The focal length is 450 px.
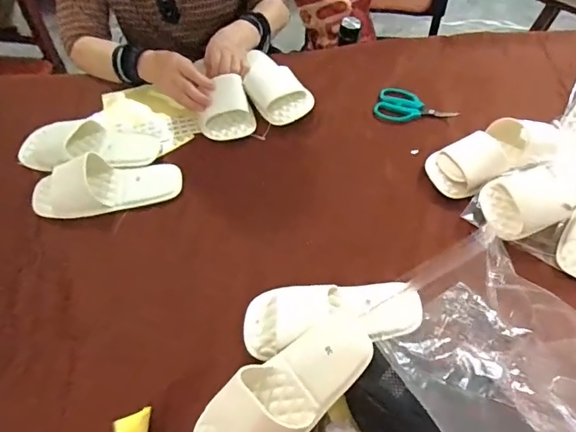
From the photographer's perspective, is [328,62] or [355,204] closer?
[355,204]

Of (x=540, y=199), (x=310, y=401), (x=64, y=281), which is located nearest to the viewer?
(x=310, y=401)

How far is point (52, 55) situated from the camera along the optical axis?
1471 millimetres

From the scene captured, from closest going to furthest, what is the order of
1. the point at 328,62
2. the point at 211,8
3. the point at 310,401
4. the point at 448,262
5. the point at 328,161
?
1. the point at 448,262
2. the point at 310,401
3. the point at 328,161
4. the point at 328,62
5. the point at 211,8

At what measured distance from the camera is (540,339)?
0.55m

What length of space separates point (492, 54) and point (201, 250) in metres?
0.69

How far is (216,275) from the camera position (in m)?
0.73

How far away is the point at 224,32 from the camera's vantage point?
860mm

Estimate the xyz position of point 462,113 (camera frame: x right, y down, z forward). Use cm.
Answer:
(32.8, -19.3, 81.6)

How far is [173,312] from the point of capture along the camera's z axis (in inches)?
28.59

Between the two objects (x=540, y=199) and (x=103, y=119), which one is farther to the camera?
(x=103, y=119)

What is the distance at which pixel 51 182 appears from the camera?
742mm

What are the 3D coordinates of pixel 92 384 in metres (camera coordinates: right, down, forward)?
(-0.319, 0.279, 0.763)

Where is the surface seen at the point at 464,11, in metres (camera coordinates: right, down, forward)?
(0.915, -1.052, 2.253)

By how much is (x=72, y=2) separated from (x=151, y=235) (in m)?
0.52

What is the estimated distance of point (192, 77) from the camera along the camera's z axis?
0.81 m

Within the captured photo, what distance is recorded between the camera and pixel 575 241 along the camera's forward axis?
0.64m

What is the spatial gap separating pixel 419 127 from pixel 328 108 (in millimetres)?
173

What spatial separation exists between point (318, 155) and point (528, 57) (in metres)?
0.48

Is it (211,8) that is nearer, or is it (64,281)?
(64,281)

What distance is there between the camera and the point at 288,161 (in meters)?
0.79

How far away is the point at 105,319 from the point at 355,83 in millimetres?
606

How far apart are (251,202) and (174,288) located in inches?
7.32
